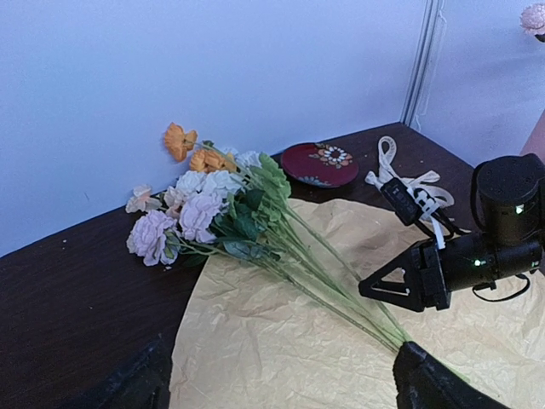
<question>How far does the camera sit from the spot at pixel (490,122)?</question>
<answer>Roughly 598mm.</answer>
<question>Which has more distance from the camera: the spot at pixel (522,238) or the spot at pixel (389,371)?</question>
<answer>The spot at pixel (389,371).</answer>
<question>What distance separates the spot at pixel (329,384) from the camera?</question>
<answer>Roughly 269mm.</answer>
